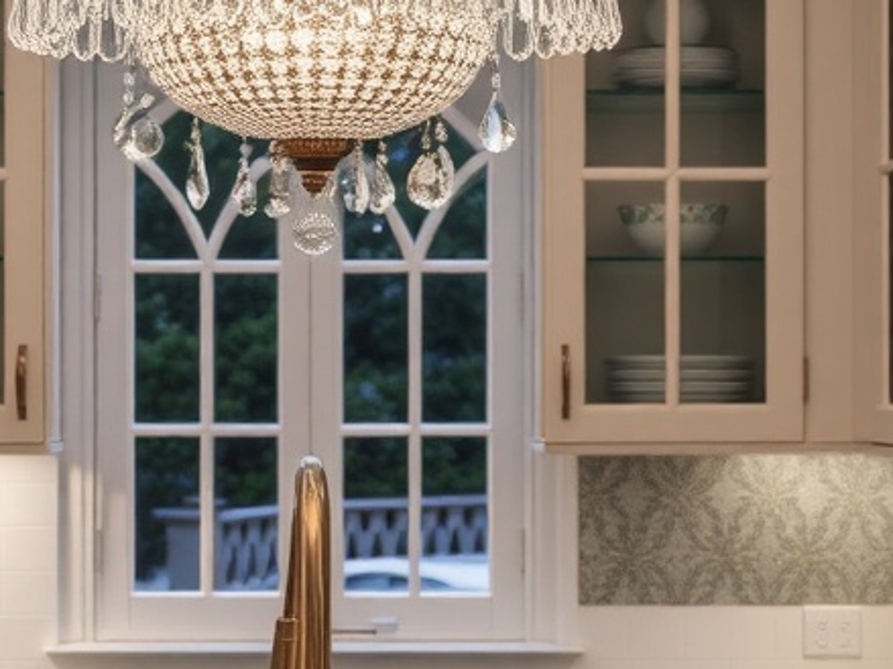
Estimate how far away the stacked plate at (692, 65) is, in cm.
409.0
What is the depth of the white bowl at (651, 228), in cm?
407.8
